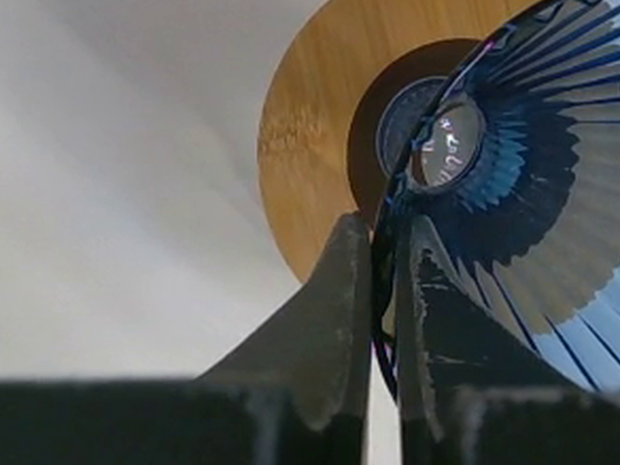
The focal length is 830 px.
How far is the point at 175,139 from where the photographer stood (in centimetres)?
33.9

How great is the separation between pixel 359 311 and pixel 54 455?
69mm

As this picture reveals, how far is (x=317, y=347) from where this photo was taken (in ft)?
0.30

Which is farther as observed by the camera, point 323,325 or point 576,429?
point 323,325

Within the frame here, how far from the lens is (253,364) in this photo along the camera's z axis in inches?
3.44

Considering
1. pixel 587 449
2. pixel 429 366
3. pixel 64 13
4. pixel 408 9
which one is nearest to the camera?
pixel 587 449

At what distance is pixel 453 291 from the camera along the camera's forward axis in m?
0.11

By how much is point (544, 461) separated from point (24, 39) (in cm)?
33.1

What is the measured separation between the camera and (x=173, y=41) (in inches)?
13.12

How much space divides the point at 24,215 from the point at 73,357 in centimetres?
6.0

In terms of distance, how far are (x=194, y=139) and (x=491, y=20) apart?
0.14 m

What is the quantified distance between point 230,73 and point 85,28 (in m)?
0.06

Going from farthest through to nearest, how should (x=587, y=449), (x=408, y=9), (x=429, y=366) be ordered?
(x=408, y=9) > (x=429, y=366) > (x=587, y=449)

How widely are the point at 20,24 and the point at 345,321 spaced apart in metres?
0.27

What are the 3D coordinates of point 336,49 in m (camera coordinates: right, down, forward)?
(0.008, -0.052, 0.234)

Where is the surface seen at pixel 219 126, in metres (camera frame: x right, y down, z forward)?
(-0.036, -0.043, 0.339)

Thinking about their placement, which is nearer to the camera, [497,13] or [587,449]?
[587,449]

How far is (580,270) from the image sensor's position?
0.679 ft

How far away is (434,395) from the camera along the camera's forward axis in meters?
0.07

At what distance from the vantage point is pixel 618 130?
19.3 centimetres

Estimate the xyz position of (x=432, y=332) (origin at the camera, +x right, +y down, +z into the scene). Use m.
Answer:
(0.014, 0.011, 0.094)

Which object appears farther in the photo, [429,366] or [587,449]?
[429,366]

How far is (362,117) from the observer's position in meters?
0.24
